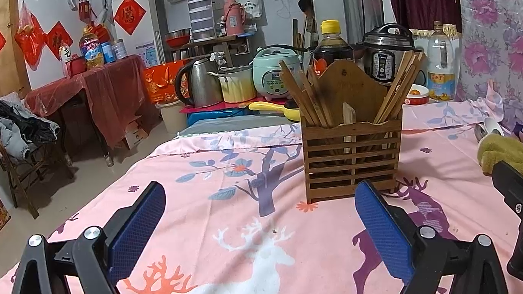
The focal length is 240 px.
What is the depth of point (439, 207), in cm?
23.9
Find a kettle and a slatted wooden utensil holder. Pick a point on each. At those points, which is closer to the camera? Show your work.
Kettle: at (203, 87), depth ≈ 104.2 cm
Slatted wooden utensil holder: at (346, 154), depth ≈ 30.7 cm
Compare the depths: 30.7 < 104.2
Answer: slatted wooden utensil holder
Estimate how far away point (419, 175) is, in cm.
32.3
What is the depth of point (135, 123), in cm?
188.6
